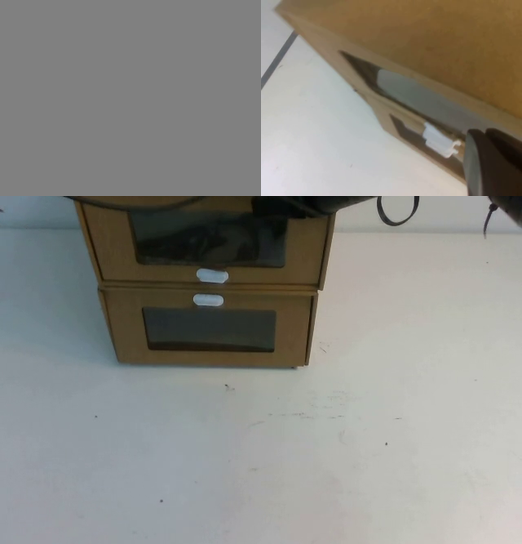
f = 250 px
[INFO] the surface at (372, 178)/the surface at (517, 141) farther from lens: the surface at (372, 178)
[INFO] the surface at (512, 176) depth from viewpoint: 3.0 inches
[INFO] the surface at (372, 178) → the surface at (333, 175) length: 3.1 inches
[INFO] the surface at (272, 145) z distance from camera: 21.6 inches
